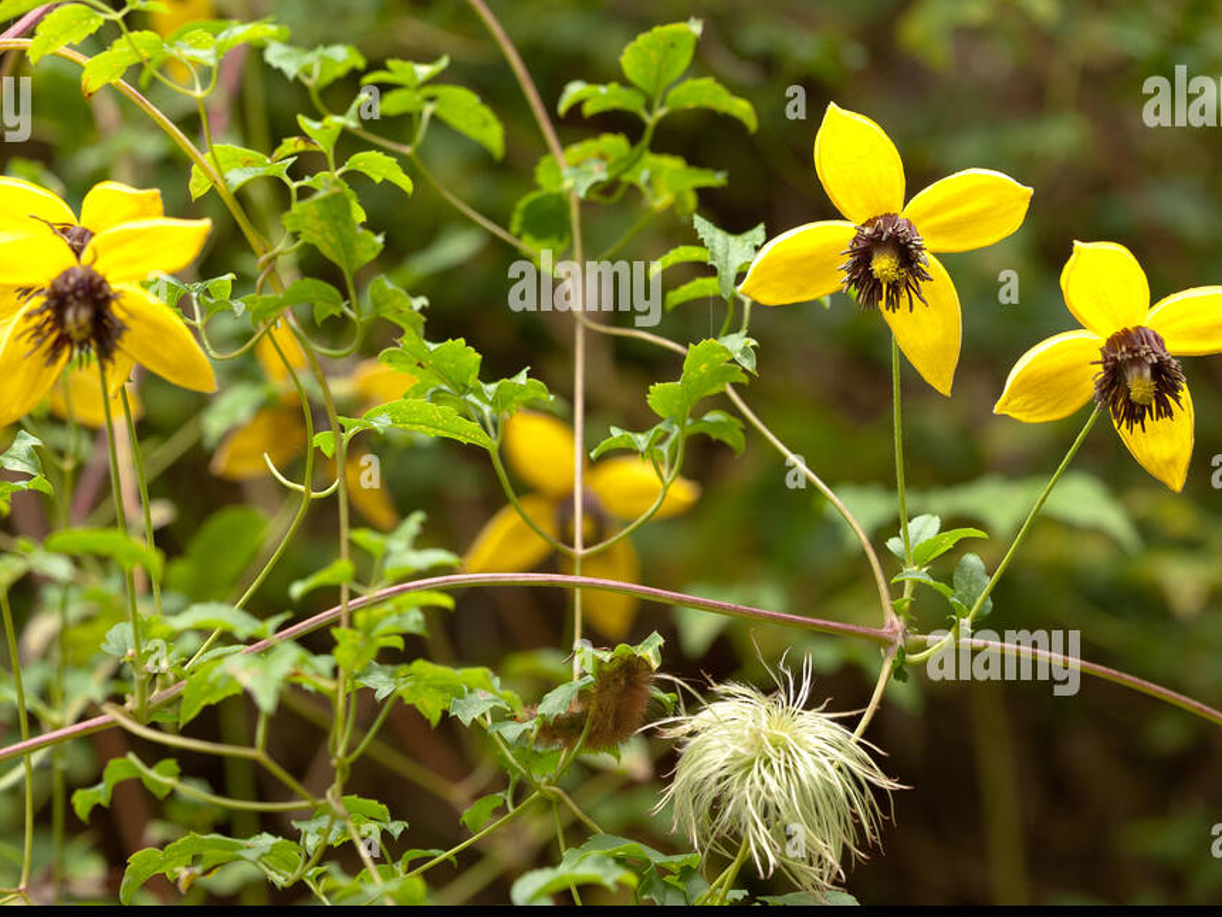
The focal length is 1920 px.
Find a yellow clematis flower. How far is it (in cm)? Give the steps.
Position in the image: (890, 242)
Edges: (789, 230), (989, 244)
Apparent span = √((989 - 789)² + (244 - 230)²) = 200 px
Real span ≈ 3.8 cm
Distance = focal length × real span / apparent span = 1920 × 3.8 / 200 = 36.5 cm
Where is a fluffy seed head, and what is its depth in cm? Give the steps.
Position in the image: (775, 781)
Edges: (669, 718), (877, 842)
Apparent span = √((877 - 669)² + (842 - 718)²) = 242 px
Real span ≈ 4.5 cm
Distance = focal length × real span / apparent span = 1920 × 4.5 / 242 = 35.7 cm
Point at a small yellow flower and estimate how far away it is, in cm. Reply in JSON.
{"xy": [1131, 354], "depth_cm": 35.8}
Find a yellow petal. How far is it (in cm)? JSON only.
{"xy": [1214, 320], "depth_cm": 35.5}
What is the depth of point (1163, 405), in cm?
36.1
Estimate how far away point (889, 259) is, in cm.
36.1
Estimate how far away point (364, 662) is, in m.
0.343
